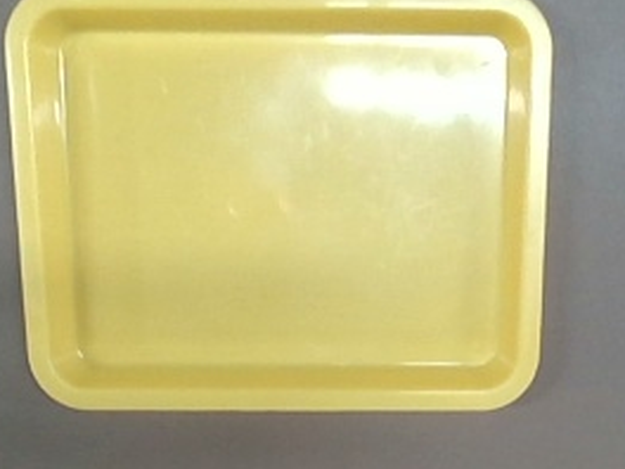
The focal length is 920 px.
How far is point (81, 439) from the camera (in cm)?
63.5
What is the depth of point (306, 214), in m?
0.60
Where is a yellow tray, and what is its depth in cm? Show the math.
Pixel: (280, 195)
Opposite edges: (17, 197), (545, 197)
Span in pixels = 545 − 17 = 528 px
Real span ≈ 33.1 cm
Distance = focal length × real span / span in pixels = 920 × 33.1 / 528 = 57.7 cm
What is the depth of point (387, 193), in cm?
60.2
